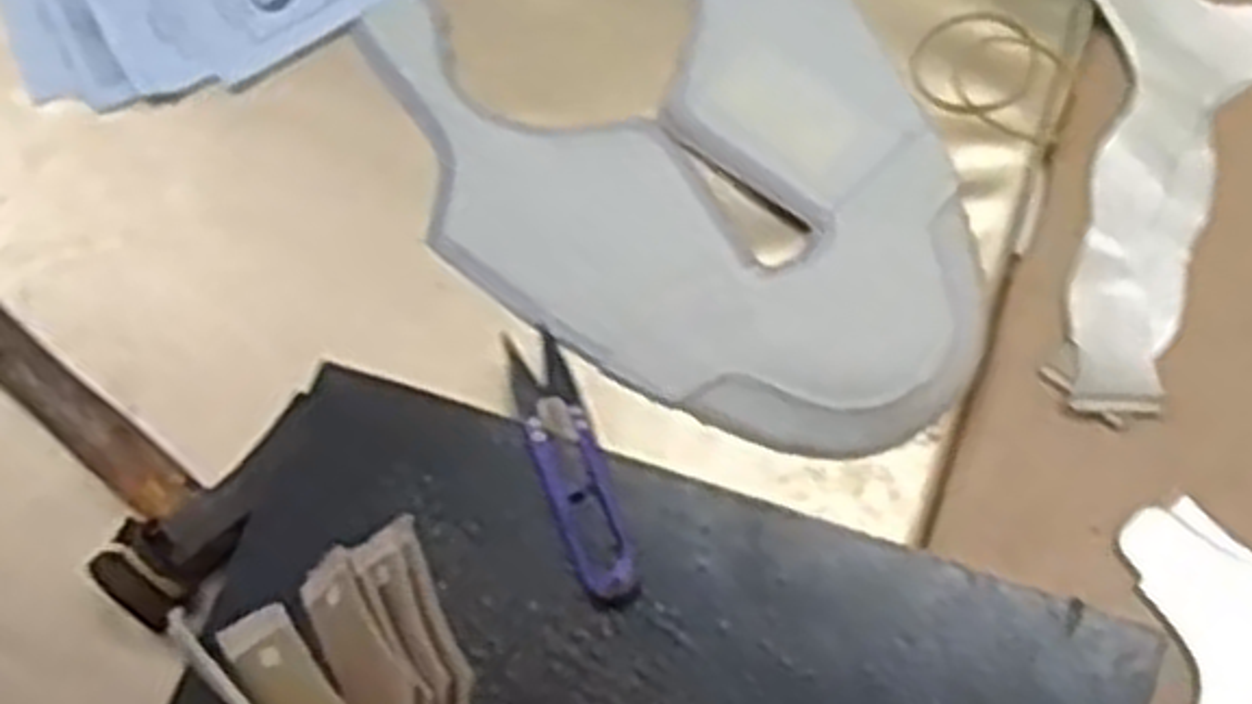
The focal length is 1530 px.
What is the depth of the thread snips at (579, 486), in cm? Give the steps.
Edge pixels: (508, 339), (606, 610)
Real size ≈ 9.6 cm
Size in pixels = √((606 - 508)² + (610 - 339)²) = 288 px
Depth = focal length × real size / size in pixels = 1530 × 9.6 / 288 = 51.0 cm
